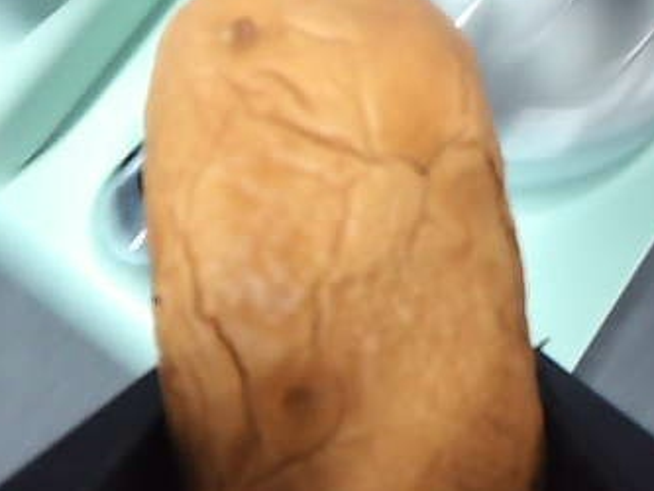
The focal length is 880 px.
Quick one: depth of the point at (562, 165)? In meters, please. 0.250 meters
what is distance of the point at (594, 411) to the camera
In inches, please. 4.0 inches
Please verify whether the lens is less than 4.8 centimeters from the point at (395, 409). nope
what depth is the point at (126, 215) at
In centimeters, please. 28.9 centimeters
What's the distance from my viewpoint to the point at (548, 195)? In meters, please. 0.287 meters
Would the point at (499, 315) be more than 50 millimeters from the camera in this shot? yep
